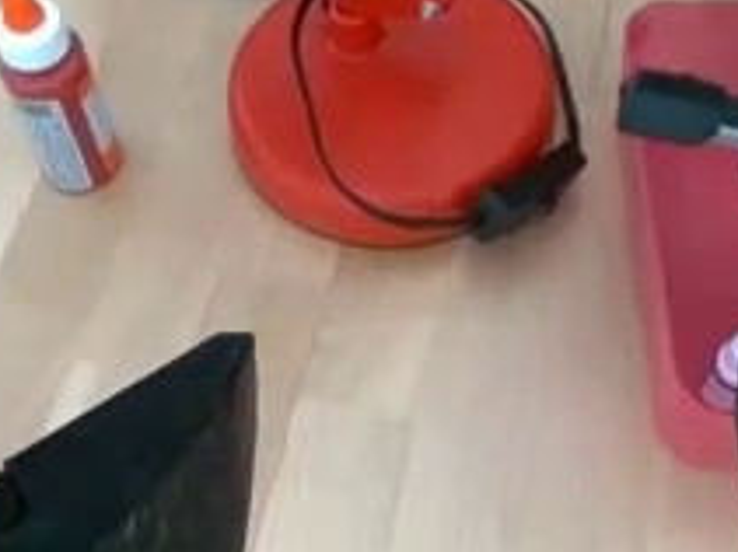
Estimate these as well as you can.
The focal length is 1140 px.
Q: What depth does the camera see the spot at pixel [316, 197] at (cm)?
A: Approximately 47.2 cm
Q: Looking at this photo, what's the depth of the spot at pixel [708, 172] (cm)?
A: Approximately 50.1 cm
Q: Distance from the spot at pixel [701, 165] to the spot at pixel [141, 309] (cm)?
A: Approximately 25.3 cm
